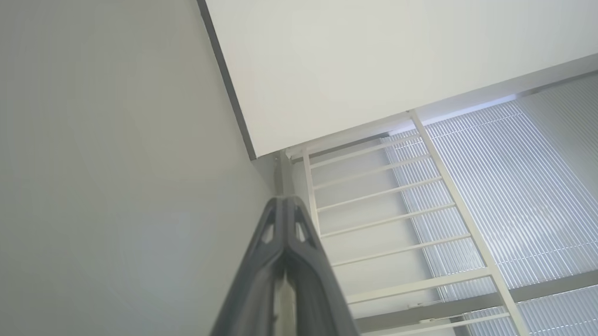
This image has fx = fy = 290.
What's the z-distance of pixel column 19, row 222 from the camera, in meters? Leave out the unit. 0.436
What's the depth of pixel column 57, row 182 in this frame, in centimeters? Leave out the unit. 51.1
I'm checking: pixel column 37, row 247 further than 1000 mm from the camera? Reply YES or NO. NO
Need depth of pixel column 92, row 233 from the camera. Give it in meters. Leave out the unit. 0.559
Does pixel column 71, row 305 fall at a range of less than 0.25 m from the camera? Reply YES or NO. NO
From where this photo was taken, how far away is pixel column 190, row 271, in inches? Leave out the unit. 31.7
